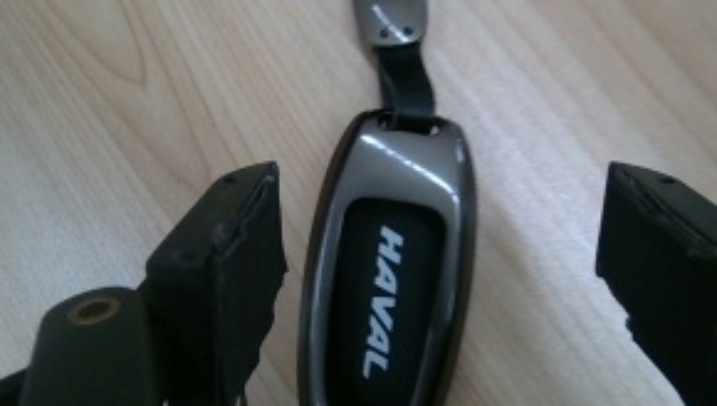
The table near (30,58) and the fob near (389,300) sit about 13 cm from each other.
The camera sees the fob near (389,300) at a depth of 13 cm.
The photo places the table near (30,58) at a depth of 17 cm.
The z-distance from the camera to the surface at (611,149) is 15 cm.
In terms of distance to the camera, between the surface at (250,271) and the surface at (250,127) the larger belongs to the surface at (250,127).
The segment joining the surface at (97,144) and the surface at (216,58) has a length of 4 cm.
